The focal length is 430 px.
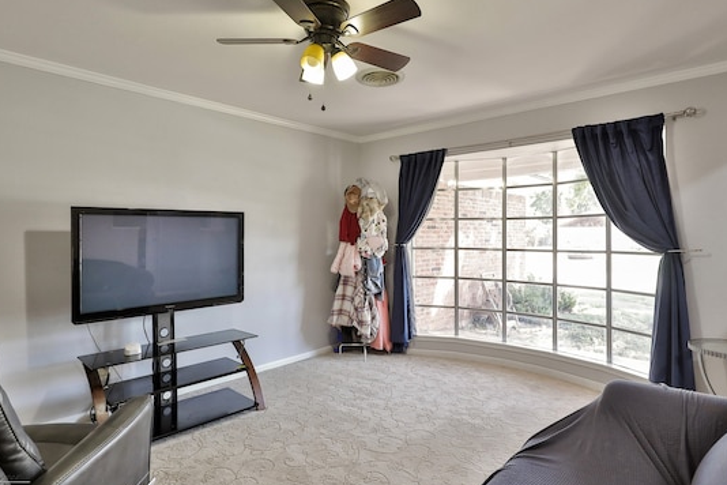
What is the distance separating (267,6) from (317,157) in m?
2.51

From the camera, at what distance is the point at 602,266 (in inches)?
148

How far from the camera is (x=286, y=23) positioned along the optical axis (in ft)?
7.52

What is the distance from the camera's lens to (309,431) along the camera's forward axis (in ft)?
9.40

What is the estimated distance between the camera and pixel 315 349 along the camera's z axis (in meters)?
4.59

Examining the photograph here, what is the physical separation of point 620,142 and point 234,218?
9.99 ft

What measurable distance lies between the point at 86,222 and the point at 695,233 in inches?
159

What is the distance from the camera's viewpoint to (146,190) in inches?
130

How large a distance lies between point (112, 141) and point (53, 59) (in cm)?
62

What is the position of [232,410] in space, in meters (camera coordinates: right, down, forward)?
(-0.94, 1.20, 3.07)

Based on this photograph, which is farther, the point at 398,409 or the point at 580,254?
the point at 580,254

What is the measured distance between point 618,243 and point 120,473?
12.4ft

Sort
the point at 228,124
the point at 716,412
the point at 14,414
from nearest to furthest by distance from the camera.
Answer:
the point at 14,414, the point at 716,412, the point at 228,124

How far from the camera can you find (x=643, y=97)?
323 centimetres

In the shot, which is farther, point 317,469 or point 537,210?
point 537,210

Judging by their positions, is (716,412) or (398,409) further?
(398,409)

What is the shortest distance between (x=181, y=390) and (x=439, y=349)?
2.55 meters

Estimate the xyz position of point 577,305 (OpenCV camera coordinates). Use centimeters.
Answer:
(193, 57, 394)

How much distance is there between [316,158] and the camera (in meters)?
4.59

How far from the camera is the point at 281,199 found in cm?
424

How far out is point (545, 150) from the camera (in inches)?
157

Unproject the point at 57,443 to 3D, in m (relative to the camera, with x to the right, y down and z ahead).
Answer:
(-1.22, 0.80, 1.70)

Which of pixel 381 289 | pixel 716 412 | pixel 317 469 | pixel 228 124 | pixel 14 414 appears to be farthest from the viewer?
pixel 381 289
